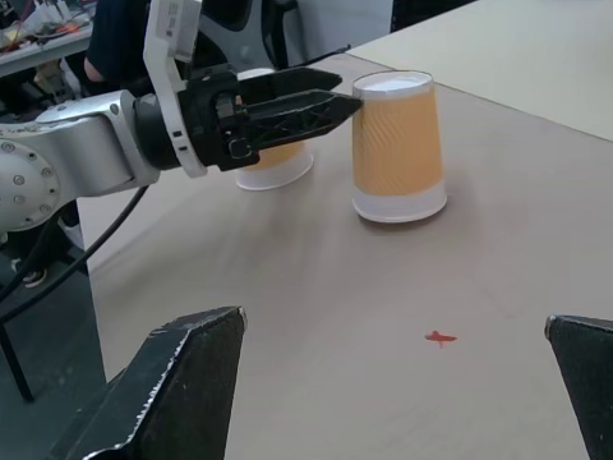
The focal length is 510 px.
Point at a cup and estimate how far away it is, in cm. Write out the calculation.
Position in the image: (397, 150)
Edges: (396, 71), (400, 221)
Span in the image = √((400 - 396)² + (221 - 71)²) = 150 px
True span ≈ 9.6 cm
Distance from the camera = focal length · true span / span in the image = 510 · 9.6 / 150 = 32.6 cm
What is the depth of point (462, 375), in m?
0.245
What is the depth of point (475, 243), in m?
0.323
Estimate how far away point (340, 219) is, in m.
0.381
